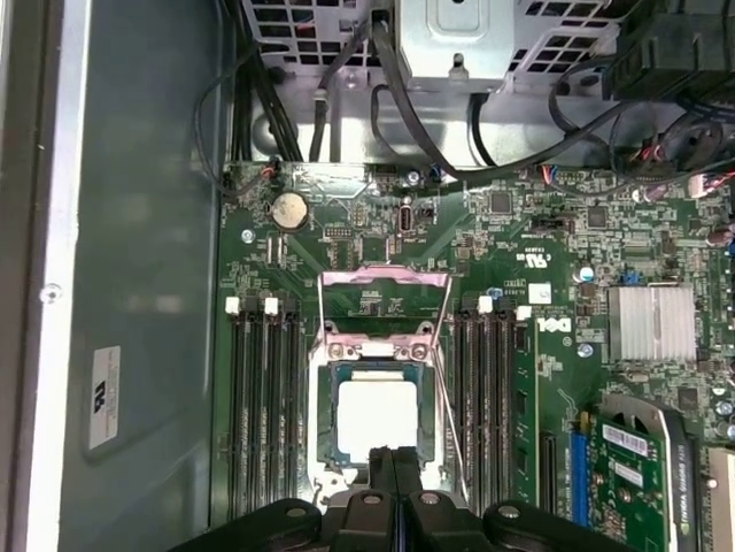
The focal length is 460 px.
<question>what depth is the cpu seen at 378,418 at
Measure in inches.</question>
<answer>Its depth is about 9.7 inches.</answer>
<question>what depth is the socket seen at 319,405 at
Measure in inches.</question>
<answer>Its depth is about 9.9 inches.</answer>
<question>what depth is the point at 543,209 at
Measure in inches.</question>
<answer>Its depth is about 10.6 inches.</answer>
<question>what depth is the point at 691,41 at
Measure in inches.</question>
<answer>Its depth is about 7.8 inches.</answer>
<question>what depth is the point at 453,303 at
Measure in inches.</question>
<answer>Its depth is about 10.2 inches.</answer>
